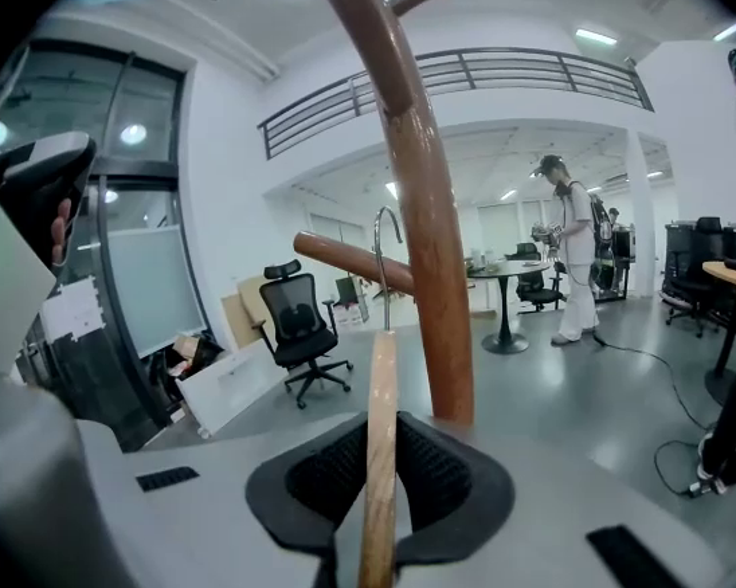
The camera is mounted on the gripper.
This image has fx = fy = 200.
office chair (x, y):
<294, 324>
